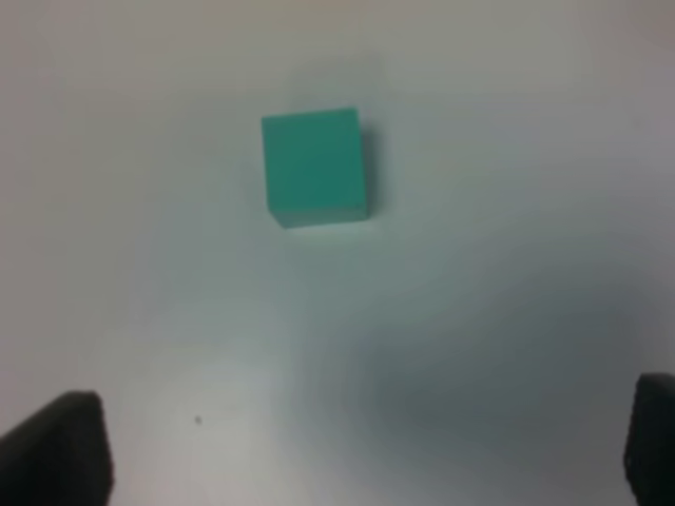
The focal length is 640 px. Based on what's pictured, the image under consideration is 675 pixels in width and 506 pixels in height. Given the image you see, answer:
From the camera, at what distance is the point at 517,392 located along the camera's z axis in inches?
11.11

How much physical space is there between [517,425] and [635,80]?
6.70 inches

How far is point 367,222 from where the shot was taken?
0.977 feet

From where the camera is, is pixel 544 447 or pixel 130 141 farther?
pixel 130 141

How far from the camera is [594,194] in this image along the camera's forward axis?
0.30m

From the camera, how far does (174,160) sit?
1.004ft

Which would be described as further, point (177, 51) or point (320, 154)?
point (177, 51)

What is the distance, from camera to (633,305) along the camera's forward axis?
28.7 centimetres

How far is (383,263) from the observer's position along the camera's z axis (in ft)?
0.96

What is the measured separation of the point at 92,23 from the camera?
1.050 feet

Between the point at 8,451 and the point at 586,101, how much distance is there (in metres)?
0.29

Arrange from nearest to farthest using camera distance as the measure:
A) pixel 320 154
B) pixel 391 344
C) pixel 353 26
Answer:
1. pixel 320 154
2. pixel 391 344
3. pixel 353 26

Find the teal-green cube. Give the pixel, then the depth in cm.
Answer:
(314, 167), 26.1 cm

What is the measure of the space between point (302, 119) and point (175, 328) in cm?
11.0

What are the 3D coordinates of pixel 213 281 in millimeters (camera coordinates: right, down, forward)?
(-58, 13, 295)

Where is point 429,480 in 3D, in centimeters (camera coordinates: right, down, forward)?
(3.8, 9.7, 27.7)

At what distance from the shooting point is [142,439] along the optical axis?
28.3 centimetres

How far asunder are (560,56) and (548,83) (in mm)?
15
